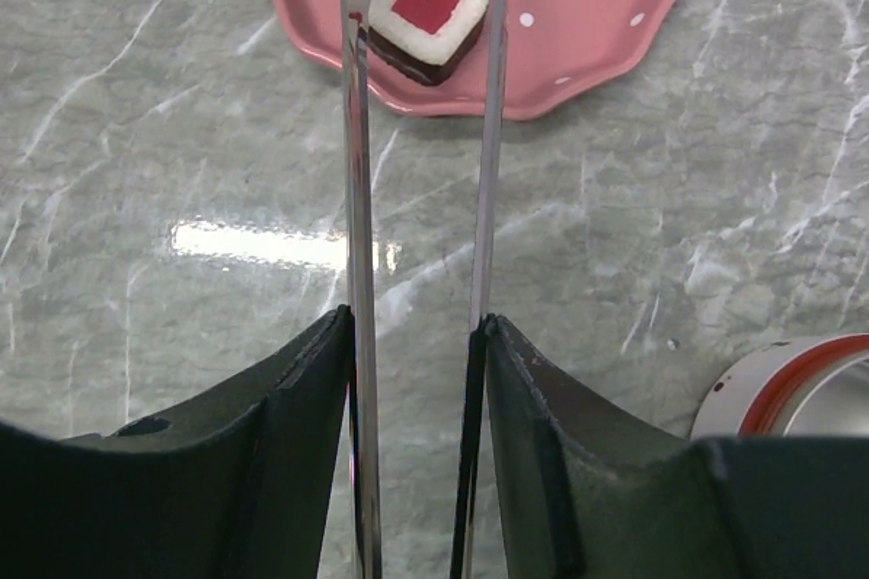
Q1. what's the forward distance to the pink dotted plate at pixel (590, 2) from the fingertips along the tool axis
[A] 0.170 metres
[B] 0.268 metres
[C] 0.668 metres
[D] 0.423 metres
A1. A

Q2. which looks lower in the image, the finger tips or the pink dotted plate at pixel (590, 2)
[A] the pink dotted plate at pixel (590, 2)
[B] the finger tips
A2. B

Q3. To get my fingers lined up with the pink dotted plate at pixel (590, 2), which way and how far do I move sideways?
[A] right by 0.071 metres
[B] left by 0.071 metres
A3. A

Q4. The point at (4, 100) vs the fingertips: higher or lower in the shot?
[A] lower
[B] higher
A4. B

